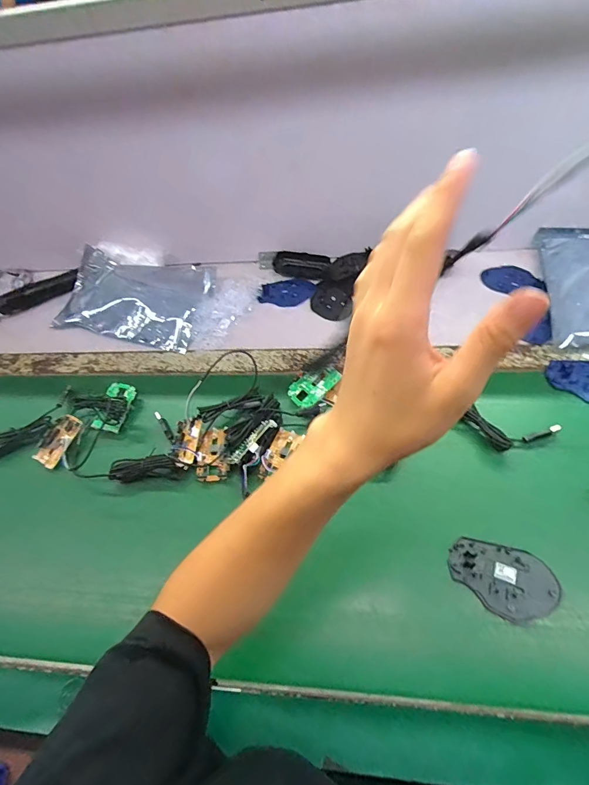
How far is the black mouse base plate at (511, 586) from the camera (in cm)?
42.7
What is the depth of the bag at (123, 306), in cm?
73.0
